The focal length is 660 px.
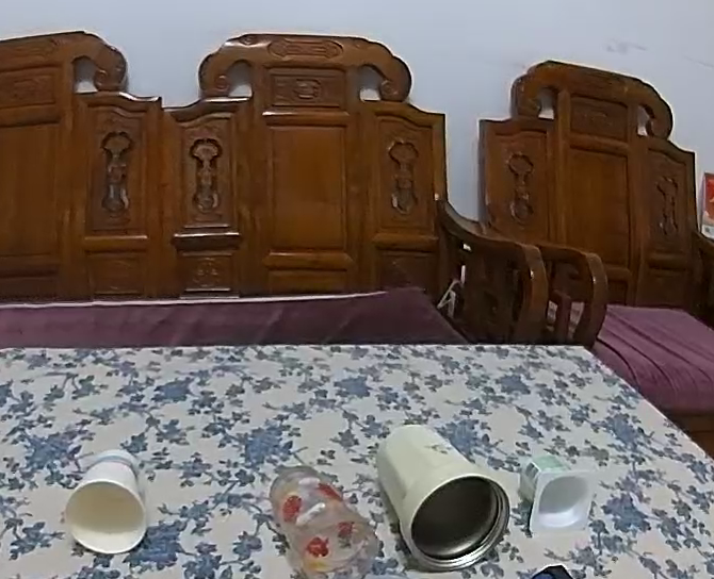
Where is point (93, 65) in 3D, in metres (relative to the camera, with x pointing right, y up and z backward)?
(-0.637, 0.588, -1.495)

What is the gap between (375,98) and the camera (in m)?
1.649

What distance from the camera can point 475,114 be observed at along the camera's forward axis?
1717 millimetres

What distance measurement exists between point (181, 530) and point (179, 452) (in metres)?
0.135

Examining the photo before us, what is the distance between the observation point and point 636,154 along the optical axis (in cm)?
176.4

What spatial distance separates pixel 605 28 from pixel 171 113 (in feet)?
4.061

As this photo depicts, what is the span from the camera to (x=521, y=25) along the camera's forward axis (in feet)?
5.502

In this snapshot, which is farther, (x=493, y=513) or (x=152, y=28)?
(x=152, y=28)

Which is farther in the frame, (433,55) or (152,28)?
(433,55)

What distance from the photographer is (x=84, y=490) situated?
0.480m

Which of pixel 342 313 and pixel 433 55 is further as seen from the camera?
pixel 433 55

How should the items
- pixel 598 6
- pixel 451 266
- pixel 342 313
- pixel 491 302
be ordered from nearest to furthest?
pixel 491 302
pixel 342 313
pixel 451 266
pixel 598 6

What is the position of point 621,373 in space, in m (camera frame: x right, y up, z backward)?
(0.526, -0.147, -1.214)

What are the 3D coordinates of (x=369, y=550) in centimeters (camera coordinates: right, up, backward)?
(1.4, -22.1, -52.8)

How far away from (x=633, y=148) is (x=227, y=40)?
114.9 centimetres

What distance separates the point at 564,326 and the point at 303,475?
806 mm

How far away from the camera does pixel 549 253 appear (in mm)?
1258

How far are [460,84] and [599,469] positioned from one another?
4.086ft

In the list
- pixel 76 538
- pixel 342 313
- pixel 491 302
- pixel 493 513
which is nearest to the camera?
pixel 76 538

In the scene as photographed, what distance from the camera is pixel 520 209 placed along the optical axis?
1729 millimetres

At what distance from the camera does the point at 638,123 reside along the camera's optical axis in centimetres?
178.0

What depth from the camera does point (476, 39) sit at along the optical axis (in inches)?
65.75

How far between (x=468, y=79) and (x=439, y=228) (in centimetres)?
42.9
